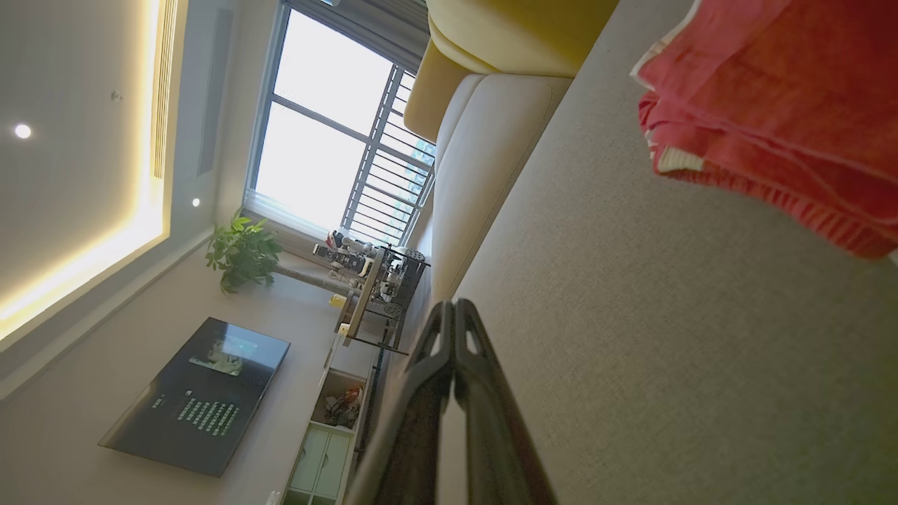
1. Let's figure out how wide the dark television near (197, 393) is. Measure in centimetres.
Roughly 77.7 cm.
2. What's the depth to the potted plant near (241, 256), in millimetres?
Roughly 3496 mm.
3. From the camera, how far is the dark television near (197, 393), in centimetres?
Roughly 250.4 cm.
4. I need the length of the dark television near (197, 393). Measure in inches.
Roughly 47.7 in.
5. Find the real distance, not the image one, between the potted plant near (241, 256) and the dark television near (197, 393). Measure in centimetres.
Roughly 149.3 cm.
